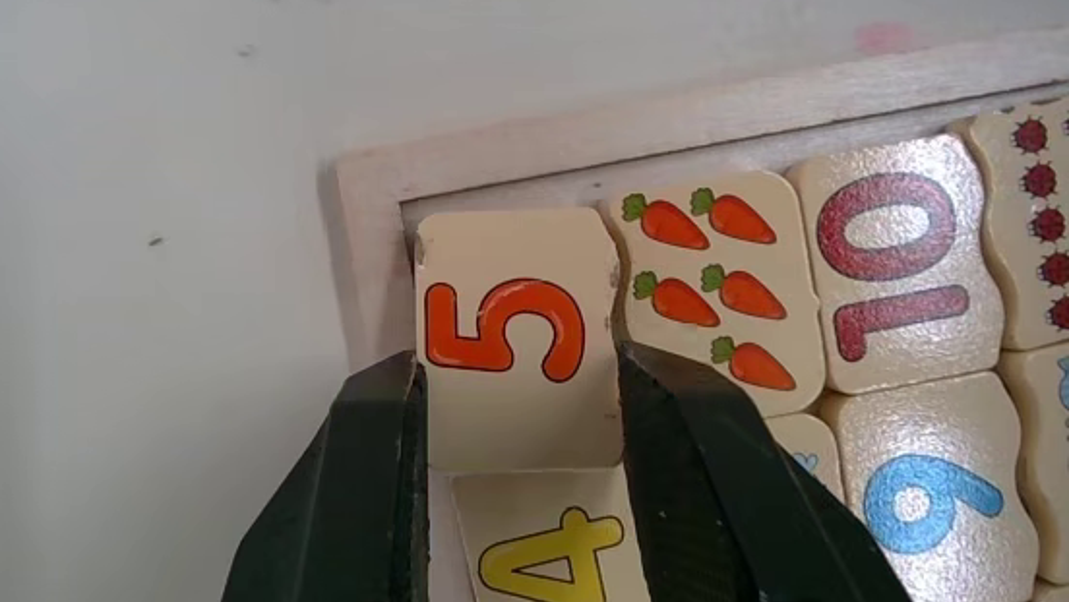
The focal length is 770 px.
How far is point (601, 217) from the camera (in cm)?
11.1
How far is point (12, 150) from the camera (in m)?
0.111
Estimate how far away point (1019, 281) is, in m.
0.111
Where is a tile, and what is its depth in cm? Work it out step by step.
Pixel: (907, 291)
Edges: (879, 147), (922, 380)
Apparent size = √((922 − 879)² + (380 − 147)²) = 237 px
True size ≈ 3.5 cm
Depth = focal length × true size / apparent size = 770 × 3.5 / 237 = 11.4 cm
